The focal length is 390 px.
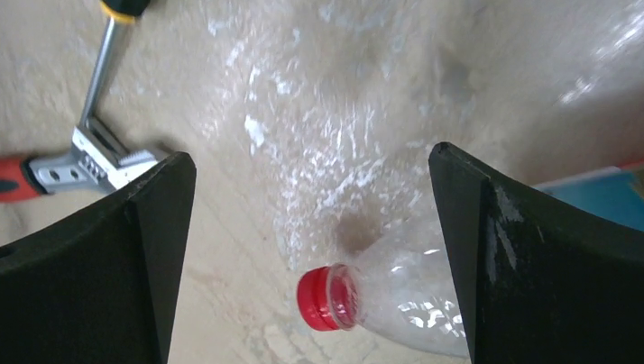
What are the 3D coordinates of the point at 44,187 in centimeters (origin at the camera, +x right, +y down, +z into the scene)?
(-17.4, 0.4, 23.7)

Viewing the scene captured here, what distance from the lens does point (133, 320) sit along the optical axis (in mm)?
92

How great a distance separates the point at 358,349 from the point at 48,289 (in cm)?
16.3

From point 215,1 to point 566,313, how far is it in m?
0.19

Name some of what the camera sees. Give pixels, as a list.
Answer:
- red-capped bottle [405,286]

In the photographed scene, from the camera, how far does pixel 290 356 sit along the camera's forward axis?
209 millimetres

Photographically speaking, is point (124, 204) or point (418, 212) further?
point (418, 212)

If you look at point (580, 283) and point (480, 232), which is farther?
point (480, 232)

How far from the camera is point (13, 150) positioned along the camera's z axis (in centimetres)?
24.7

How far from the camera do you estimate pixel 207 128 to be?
20.1 cm

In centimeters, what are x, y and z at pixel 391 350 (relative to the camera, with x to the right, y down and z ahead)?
(3.4, 8.4, 19.3)

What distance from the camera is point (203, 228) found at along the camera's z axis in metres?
0.21

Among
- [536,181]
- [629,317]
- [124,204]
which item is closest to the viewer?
[629,317]

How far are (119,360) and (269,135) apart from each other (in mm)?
125

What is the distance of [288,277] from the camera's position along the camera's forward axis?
7.92 inches

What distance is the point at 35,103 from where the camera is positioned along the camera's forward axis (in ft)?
0.77

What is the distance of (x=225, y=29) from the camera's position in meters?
0.19

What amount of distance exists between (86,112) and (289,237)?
13.7 centimetres
